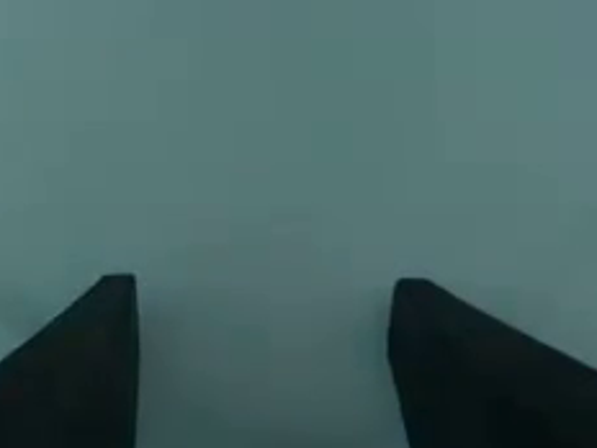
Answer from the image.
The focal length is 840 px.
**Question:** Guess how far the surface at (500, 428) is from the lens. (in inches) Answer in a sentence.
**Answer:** From the lens, the surface at (500, 428) is about 3.2 inches away.

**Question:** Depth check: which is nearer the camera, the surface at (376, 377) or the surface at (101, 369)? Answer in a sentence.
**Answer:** Comparing how far the surface at (376, 377) and the surface at (101, 369) are from the camera, the nearer is the surface at (101, 369).

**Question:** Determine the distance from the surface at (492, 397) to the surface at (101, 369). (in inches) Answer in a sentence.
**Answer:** Measured point to point, the surface at (492, 397) and the surface at (101, 369) are 1.5 inches apart.

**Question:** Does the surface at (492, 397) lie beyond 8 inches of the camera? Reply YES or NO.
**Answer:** NO

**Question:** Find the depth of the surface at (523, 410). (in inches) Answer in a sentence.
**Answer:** The camera depth at the surface at (523, 410) is 3.0 inches.

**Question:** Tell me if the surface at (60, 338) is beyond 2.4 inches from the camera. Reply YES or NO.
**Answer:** YES

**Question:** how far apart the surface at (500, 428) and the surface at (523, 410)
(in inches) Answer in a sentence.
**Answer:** A string stretched from the surface at (500, 428) to the surface at (523, 410) would measure 0.2 inches.

